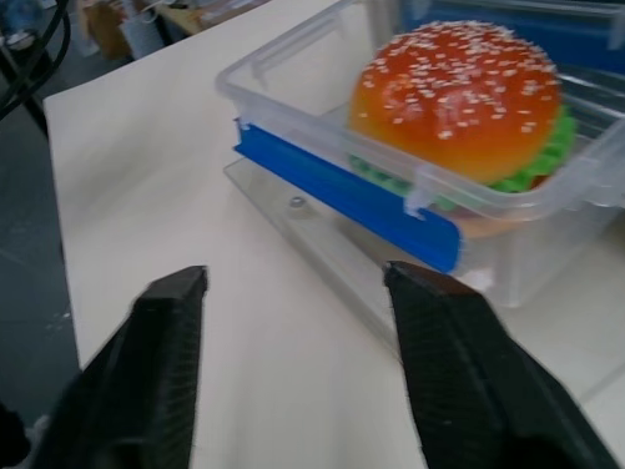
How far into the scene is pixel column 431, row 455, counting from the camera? 7.7 cm
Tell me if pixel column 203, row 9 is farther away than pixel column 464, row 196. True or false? True
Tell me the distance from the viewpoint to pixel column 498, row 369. 6.4 cm
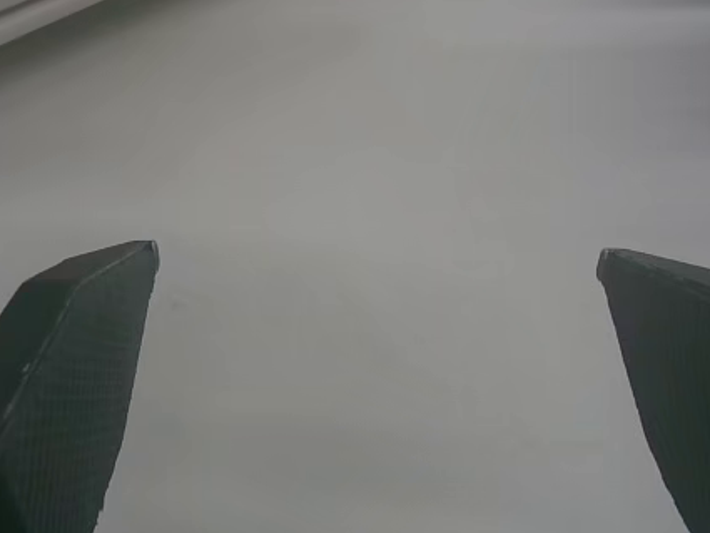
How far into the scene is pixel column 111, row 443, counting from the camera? 8.1 cm
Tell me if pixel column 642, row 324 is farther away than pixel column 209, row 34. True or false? False
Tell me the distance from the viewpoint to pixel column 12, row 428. 6.1 cm
